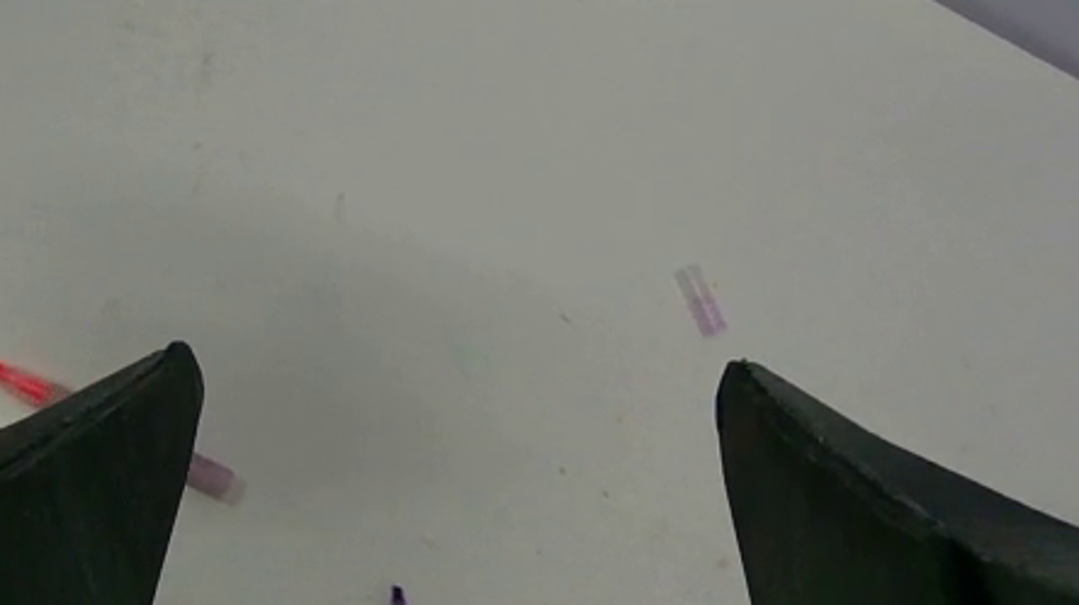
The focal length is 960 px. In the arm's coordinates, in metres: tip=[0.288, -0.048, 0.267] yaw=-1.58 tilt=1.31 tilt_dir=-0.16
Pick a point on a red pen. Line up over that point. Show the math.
Red pen: at (210, 477)
Spot straight below the gripper: (142, 531)
Error right in the image ≈ 0.022 m
Error up in the image ≈ 0.022 m
Image right, in the arm's axes = (cos(yaw), sin(yaw)) = (cos(-1.58), sin(-1.58)) = (-0.009, -1.000)
Image up, in the arm's axes = (-sin(yaw), cos(yaw)) = (1.000, -0.009)
Move = error right × image right + error up × image up = 0.022 × (-0.009, -1.000) + 0.022 × (1.000, -0.009) = (0.022, -0.022) m
Goal = tip + move = (0.288, -0.048) + (0.022, -0.022) = (0.310, -0.070) m
Length of the move = √(0.022² + (-0.022)²) = 0.031 m
Lined up before moving (within 0.02 m)? 0.031 ≥ 0.02, so no
